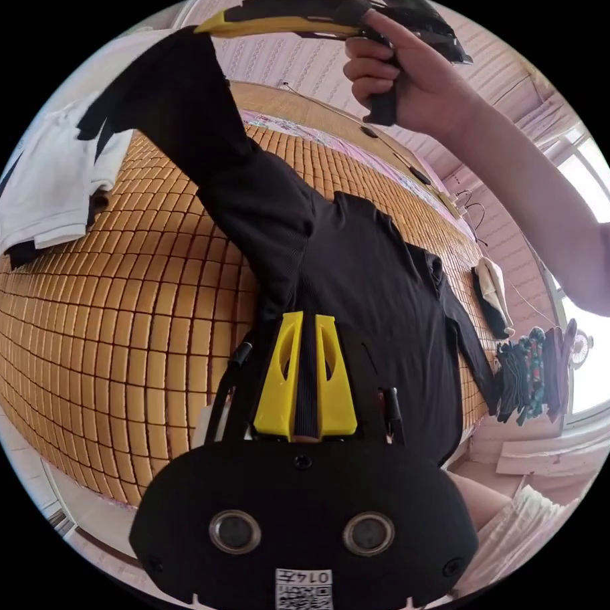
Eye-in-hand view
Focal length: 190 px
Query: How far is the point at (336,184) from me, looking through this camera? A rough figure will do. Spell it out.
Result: Forty-two centimetres.
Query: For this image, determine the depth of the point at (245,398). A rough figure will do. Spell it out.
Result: Seven centimetres.
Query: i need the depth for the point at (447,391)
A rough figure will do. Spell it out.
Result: Thirty-one centimetres.
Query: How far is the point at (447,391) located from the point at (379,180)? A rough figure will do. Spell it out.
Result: Sixty-seven centimetres.
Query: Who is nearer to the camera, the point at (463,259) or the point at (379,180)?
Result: The point at (379,180).
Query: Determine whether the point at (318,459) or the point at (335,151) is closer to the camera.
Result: The point at (318,459).
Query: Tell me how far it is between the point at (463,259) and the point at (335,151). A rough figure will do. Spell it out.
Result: Sixty-eight centimetres.
